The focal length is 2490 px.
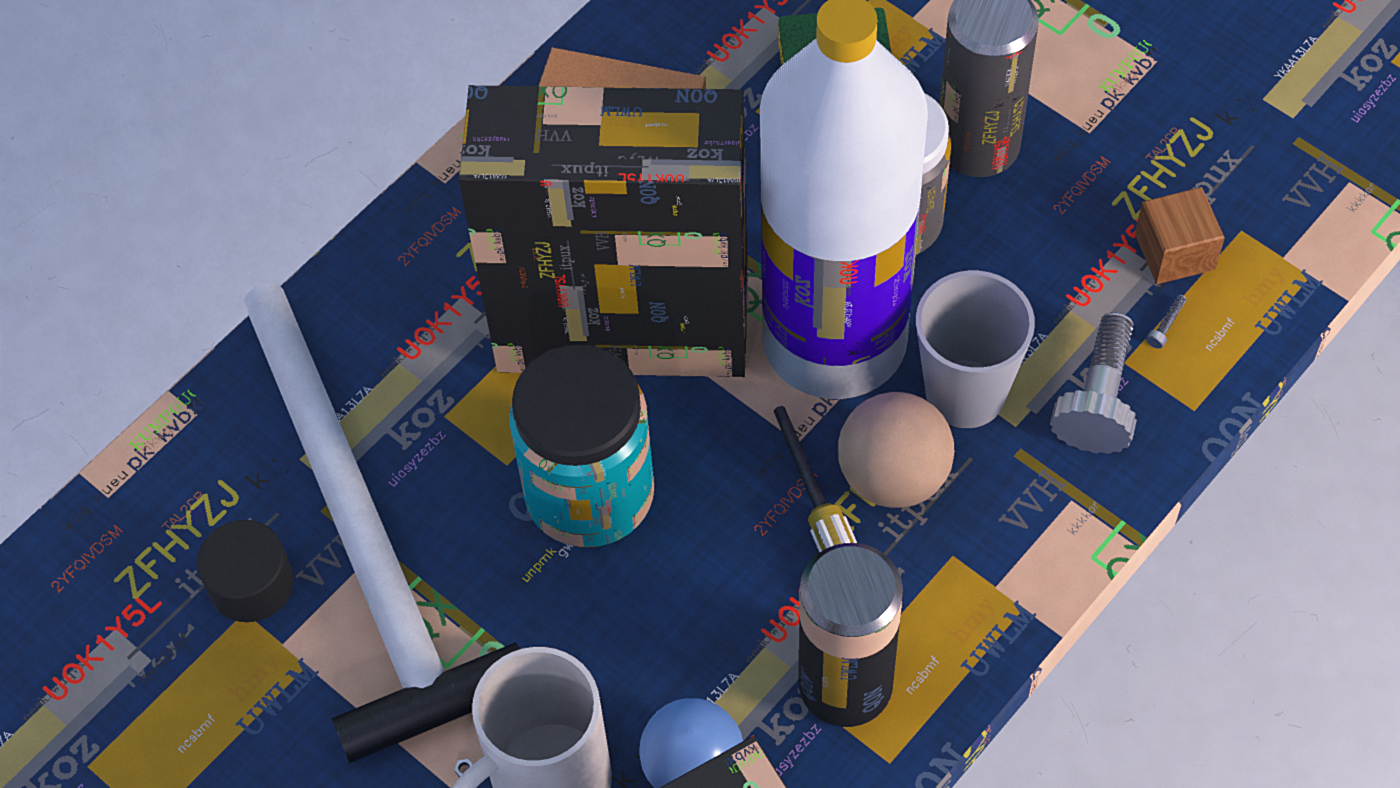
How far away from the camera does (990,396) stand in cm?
143.4

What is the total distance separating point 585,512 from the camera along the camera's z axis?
1.398 m

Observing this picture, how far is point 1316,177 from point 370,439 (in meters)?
0.608

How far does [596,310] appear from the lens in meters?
1.433

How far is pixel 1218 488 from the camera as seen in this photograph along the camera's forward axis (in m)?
2.181

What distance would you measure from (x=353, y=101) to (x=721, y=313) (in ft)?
3.495

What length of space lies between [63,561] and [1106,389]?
0.615 m

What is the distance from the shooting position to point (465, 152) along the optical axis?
1328mm

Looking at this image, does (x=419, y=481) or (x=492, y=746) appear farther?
(x=419, y=481)

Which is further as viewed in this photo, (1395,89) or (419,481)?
(1395,89)

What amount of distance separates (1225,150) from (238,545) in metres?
0.657

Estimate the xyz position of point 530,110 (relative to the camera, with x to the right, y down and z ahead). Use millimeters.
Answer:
(-91, -153, 1341)

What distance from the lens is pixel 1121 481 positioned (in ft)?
4.774

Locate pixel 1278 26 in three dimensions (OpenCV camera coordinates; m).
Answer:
(0.375, -0.238, 1.612)

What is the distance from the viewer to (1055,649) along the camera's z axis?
1.406 meters

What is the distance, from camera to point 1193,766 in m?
2.058

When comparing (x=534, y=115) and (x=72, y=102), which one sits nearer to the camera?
(x=534, y=115)
